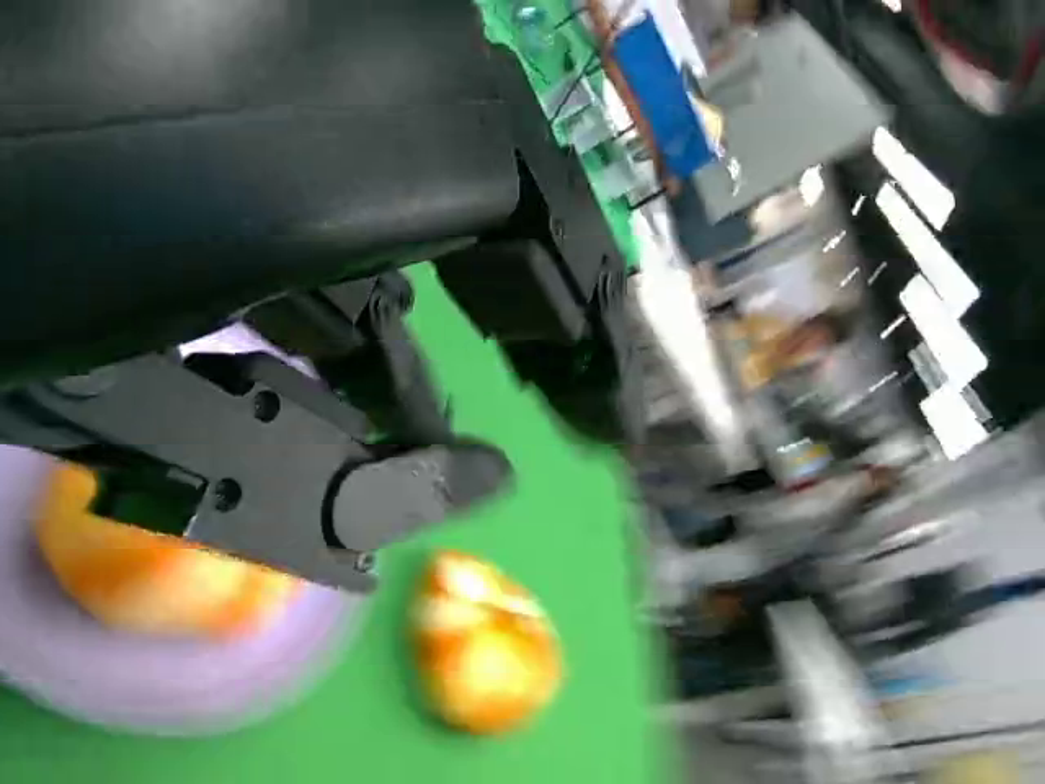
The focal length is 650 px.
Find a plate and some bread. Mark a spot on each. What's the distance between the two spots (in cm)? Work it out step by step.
Plate: at (162, 686), depth ≈ 23.7 cm
Bread: at (139, 564), depth ≈ 21.8 cm
Gap across the image ≈ 5.1 cm
Depth gap = 23.7 - 21.8 = 1.9 cm
Distance = √(gap across the image² + depth gap²) = √(5.1² + 1.9²) = 5.4 cm
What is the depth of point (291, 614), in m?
0.299
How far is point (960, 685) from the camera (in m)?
2.629
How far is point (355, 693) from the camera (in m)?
0.327
